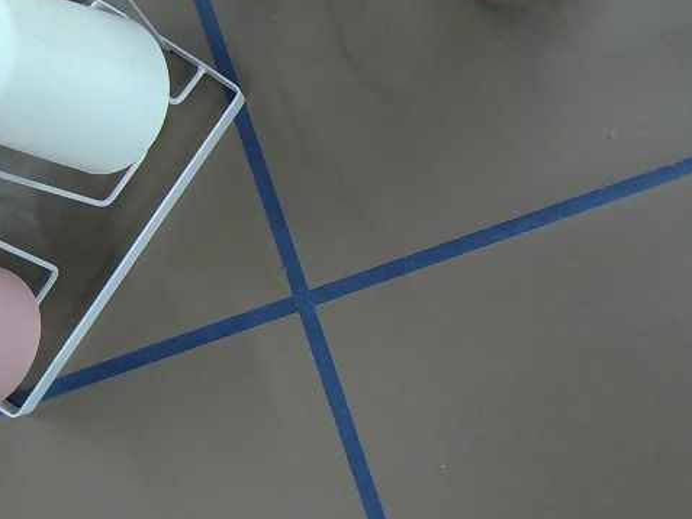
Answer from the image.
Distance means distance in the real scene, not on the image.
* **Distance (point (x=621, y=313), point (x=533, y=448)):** 9.3 centimeters
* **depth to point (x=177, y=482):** 38.9 centimeters
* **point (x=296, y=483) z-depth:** 38.6 centimeters
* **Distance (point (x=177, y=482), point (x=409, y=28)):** 29.9 centimeters
